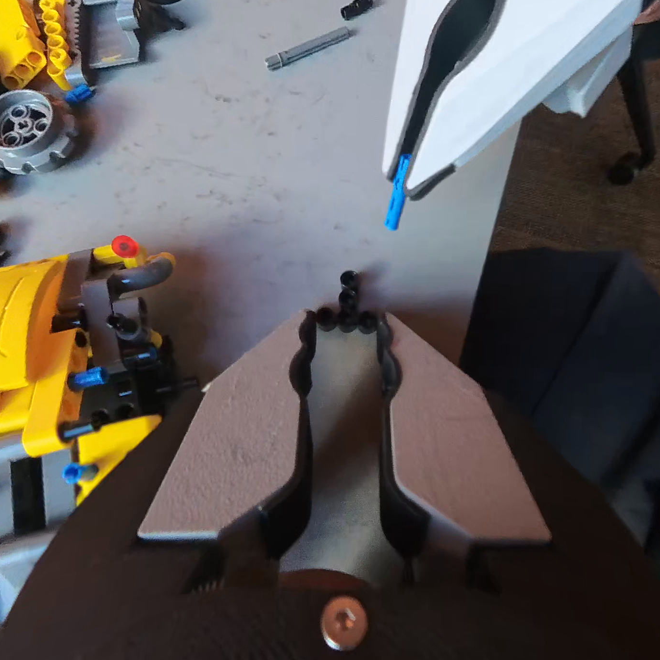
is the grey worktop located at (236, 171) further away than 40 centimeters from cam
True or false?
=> False.
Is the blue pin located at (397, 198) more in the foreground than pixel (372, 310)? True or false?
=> True.
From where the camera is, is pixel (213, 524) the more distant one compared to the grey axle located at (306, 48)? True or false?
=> False.
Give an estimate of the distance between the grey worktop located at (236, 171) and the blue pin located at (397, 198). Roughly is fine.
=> 9 centimeters.
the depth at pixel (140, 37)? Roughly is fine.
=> 20 centimeters.
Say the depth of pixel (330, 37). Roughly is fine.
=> 19 centimeters.
